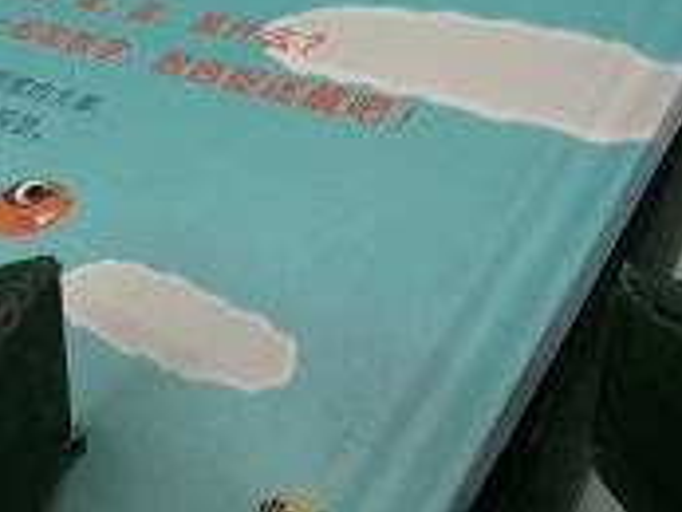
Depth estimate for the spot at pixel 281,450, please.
approximately 9.1 centimetres
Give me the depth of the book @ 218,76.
approximately 16.1 centimetres
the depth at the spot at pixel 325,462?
approximately 9.0 centimetres
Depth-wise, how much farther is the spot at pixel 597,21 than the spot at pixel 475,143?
approximately 2.1 centimetres
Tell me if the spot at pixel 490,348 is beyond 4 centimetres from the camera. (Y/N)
Y
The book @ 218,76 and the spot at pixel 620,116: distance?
approximately 7.4 centimetres
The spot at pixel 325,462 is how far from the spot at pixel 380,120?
approximately 6.5 centimetres
